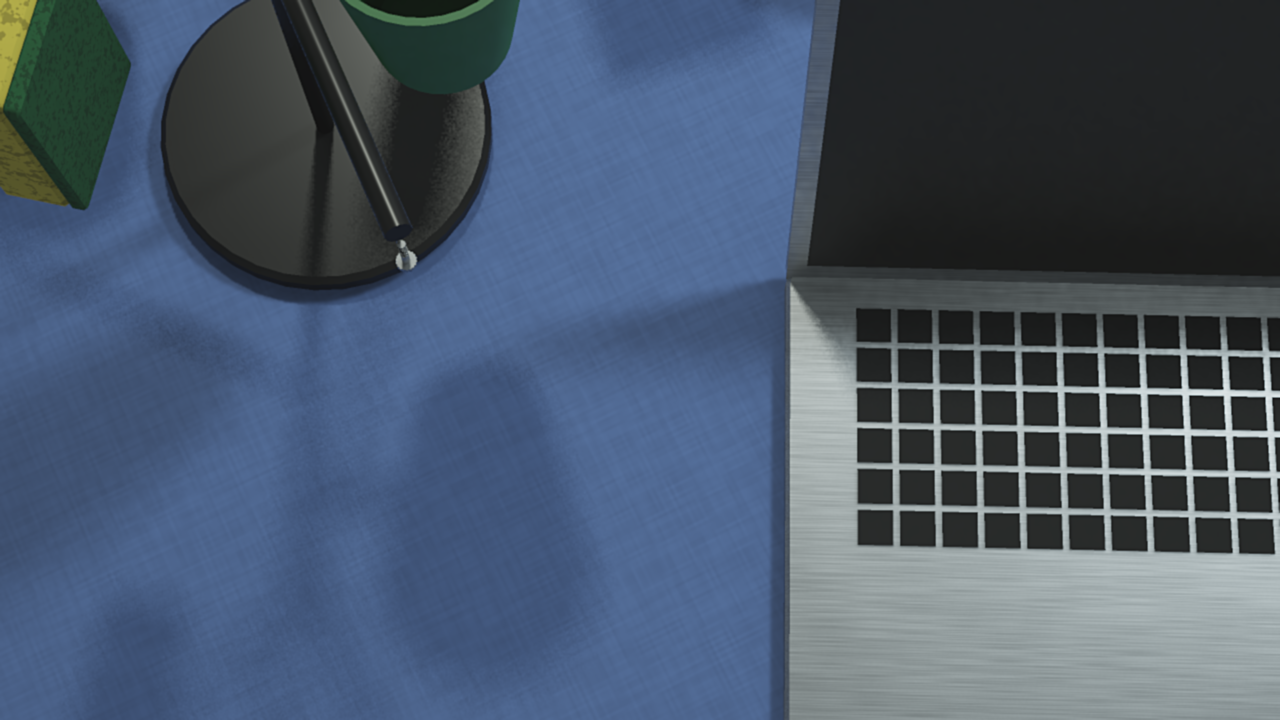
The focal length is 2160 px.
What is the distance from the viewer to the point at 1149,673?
952 mm

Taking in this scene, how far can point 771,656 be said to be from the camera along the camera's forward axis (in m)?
0.965

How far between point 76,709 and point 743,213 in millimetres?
380

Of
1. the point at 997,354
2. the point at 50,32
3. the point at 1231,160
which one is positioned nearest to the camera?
the point at 50,32

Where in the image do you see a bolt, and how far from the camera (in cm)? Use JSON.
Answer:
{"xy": [405, 258], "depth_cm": 73.5}

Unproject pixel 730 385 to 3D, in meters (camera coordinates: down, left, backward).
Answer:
(0.012, -0.042, -1.000)

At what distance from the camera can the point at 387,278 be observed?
1014mm

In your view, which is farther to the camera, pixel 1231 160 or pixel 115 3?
pixel 115 3

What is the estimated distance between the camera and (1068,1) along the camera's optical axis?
0.854 metres

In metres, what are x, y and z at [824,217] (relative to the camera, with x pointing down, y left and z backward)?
(-0.064, -0.083, -0.966)

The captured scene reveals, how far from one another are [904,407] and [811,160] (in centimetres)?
12.7

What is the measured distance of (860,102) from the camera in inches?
35.60

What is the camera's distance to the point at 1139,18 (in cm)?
86.1

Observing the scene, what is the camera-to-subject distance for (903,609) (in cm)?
96.0

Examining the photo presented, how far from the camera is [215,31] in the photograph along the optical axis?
1033mm

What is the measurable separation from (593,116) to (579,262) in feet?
0.244

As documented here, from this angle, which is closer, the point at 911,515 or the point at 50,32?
the point at 50,32

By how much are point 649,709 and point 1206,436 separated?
281mm
